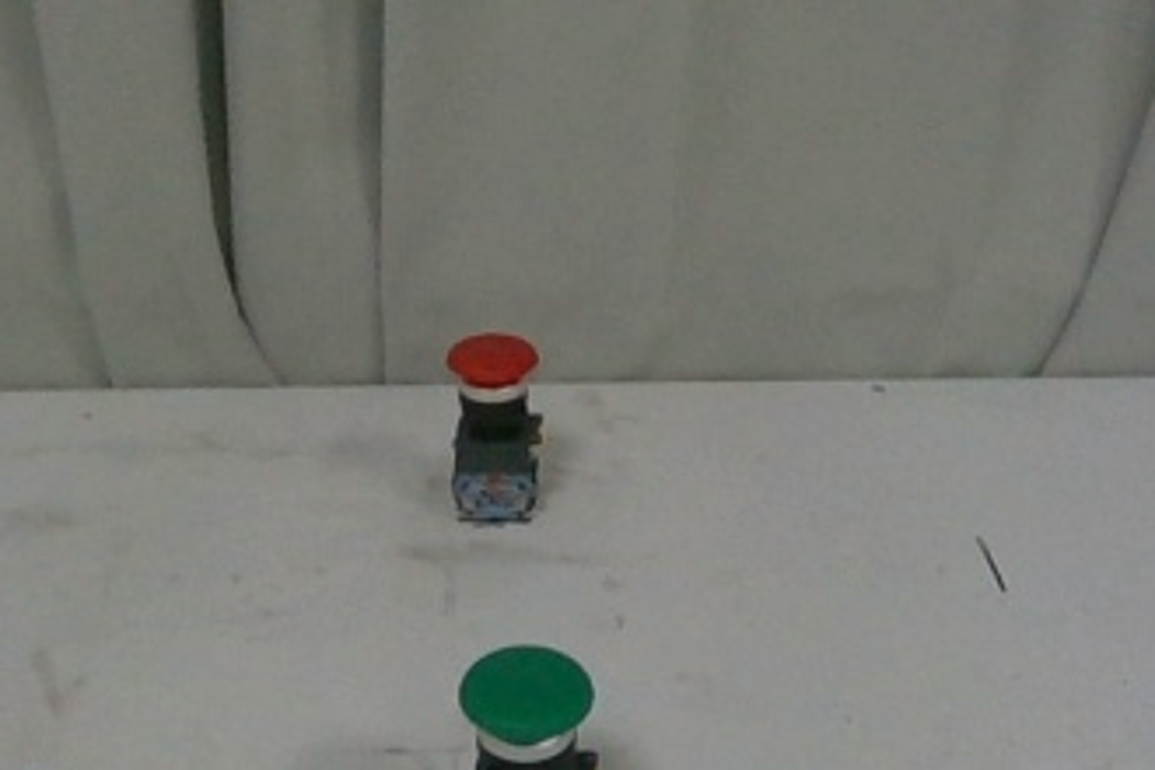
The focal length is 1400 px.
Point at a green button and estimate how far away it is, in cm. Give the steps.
Position in the image: (526, 694)
Edges: (460, 694), (593, 694)
Size in pixels = 593 − 460 = 133 px
Real size ≈ 3.8 cm
Distance from the camera = focal length × real size / size in pixels = 1400 × 3.8 / 133 = 40.0 cm
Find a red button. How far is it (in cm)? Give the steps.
Position in the image: (488, 362)
Edges: (449, 360), (537, 360)
Size in pixels = 537 − 449 = 88 px
Real size ≈ 3.6 cm
Distance from the camera = focal length × real size / size in pixels = 1400 × 3.6 / 88 = 57.3 cm
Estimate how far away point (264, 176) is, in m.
0.636
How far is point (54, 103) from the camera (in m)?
0.613
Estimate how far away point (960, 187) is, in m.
0.639
